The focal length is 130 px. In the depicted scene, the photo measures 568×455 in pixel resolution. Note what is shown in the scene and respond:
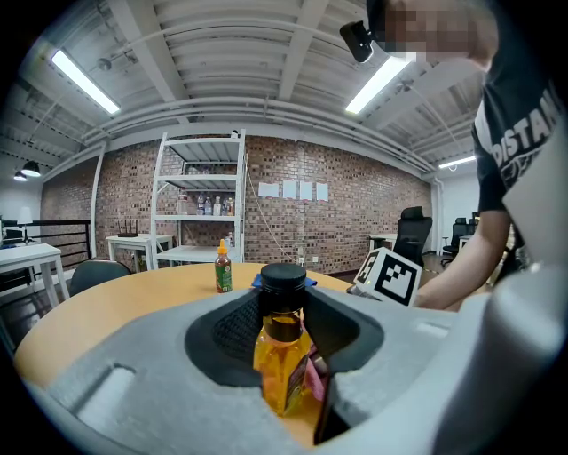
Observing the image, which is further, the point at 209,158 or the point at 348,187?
the point at 348,187

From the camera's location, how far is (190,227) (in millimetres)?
1765

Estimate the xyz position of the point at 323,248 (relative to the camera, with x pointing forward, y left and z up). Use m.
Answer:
(2.232, -0.688, -0.422)

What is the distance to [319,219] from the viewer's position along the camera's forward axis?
219.9cm

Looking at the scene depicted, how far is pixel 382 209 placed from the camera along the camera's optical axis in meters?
2.52

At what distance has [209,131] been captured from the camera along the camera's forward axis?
1.78 m

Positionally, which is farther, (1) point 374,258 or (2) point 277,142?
(2) point 277,142

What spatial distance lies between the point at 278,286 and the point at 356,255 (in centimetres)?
277.6

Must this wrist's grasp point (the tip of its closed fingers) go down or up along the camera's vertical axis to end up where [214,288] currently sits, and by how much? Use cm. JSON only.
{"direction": "down", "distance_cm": 18.2}

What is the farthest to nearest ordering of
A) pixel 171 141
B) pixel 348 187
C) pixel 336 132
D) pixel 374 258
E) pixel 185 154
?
pixel 348 187
pixel 336 132
pixel 185 154
pixel 171 141
pixel 374 258

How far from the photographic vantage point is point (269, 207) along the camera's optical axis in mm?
2001

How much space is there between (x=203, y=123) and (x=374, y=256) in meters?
2.77

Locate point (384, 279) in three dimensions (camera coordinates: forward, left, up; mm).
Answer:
(129, -119, -65)

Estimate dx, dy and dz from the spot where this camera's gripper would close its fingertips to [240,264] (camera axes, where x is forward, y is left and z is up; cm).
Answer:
(62.0, 25.7, -17.9)

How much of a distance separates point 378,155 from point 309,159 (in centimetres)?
179.3

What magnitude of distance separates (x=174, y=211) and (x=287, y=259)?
1912mm

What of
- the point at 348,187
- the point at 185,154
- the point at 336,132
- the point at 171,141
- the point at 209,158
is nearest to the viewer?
the point at 171,141

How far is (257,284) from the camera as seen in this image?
0.48 m

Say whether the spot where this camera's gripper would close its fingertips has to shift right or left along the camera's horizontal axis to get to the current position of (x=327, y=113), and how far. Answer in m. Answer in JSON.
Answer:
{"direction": "right", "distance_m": 0.662}

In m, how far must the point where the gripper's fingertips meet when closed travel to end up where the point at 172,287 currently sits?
0.53

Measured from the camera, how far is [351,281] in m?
2.11

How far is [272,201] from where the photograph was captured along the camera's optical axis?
2008 millimetres

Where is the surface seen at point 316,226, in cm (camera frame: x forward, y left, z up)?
(219.0, -54.7, -3.7)

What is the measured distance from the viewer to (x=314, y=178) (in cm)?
216.6

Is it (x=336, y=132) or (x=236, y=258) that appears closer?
(x=236, y=258)

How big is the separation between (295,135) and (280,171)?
0.74m

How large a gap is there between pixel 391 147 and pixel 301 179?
2173 millimetres
